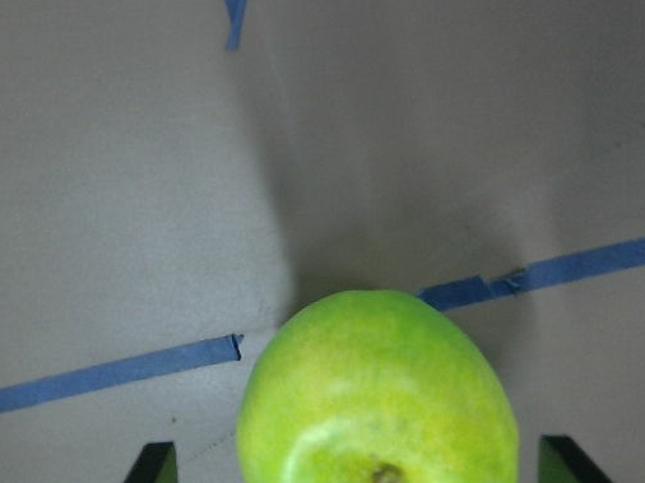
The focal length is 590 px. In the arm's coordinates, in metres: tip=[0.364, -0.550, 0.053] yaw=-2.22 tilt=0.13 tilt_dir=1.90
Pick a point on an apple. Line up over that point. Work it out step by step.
Apple: at (376, 426)
Where the gripper would land: (353, 451)
Offset right in the picture ≈ 0.006 m
Offset up in the picture ≈ 0.010 m
Picture right, in the arm's axes = (cos(yaw), sin(yaw)) = (cos(-2.22), sin(-2.22)) = (-0.605, -0.797)
Picture up, in the arm's axes = (-sin(yaw), cos(yaw)) = (0.797, -0.605)
Move = offset right * picture right + offset up * picture up = 0.006 * (-0.605, -0.797) + 0.010 * (0.797, -0.605) = (0.004, -0.011) m
Goal = tip + move = (0.364, -0.550) + (0.004, -0.011) = (0.368, -0.561) m
Distance to move = sqrt(0.004^2 + (-0.011)^2) = 0.012 m
Lined up before moving (within 0.02 m)? 0.012 < 0.02, so yes
